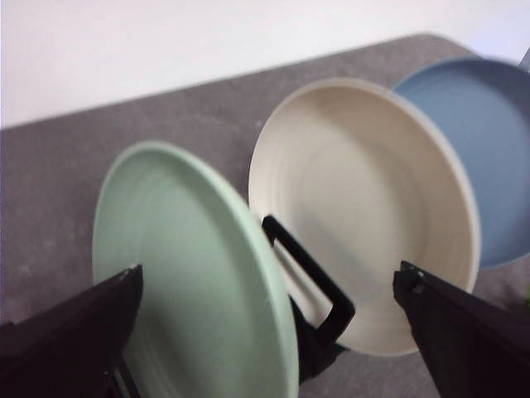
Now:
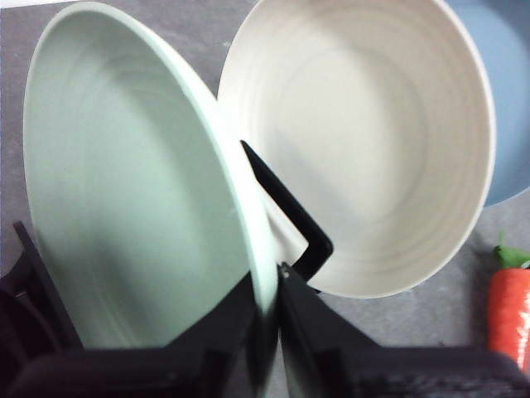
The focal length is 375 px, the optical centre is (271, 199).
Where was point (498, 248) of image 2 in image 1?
[528, 301]
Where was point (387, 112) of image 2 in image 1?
[390, 189]
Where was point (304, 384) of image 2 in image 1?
on the gripper
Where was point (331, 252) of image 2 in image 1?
[354, 314]
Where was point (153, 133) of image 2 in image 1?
[197, 225]
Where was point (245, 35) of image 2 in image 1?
[269, 130]
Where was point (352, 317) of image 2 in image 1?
[384, 373]
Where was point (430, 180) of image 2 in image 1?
[432, 248]
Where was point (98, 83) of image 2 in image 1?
[156, 188]
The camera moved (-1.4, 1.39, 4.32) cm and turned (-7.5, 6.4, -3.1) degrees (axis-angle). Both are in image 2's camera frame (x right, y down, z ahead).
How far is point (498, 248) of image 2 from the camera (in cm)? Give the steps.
Match in image 1: (528, 301)
Lens distortion: small
Corrected for the turn = (528, 301) rotated by (7.5, -6.4, 3.1) degrees = (461, 256)
Parallax in x = 461 - 498 = -37 px
Pixels from centre = 461 - 271 = 190 px
Depth = (focal length * move right - pixels from centre * move ahead) / parallax = (375 * (-1.4) - 190 * 4.32) / (-37) = (-525 - 820.8) / (-37) = -1345.8 / (-37) = 36.4 cm
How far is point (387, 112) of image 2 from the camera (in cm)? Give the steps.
Match in image 1: (390, 189)
Lens distortion: small
Corrected for the turn = (390, 189) rotated by (7.5, -6.4, 3.1) degrees = (348, 146)
Parallax in x = 348 - 387 = -39 px
Pixels from centre = 348 - 271 = 77 px
Depth = (focal length * move right - pixels from centre * move ahead) / parallax = (375 * (-1.4) - 77 * 4.32) / (-39) = (-525 - 332.64) / (-39) = -857.64 / (-39) = 22.0 cm
